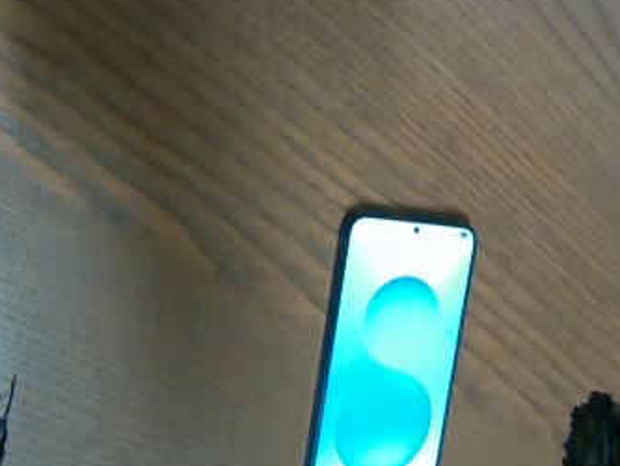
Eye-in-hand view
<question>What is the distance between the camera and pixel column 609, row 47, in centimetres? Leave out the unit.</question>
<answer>34.8</answer>
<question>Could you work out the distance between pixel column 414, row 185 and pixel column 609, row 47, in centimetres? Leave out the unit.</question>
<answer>15.3</answer>
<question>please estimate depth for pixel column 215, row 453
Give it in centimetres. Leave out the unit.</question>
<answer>27.1</answer>
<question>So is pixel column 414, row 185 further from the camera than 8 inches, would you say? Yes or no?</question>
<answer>Yes</answer>
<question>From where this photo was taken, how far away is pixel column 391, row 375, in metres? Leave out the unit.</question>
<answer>0.298</answer>
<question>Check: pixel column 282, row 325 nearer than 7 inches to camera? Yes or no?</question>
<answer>No</answer>
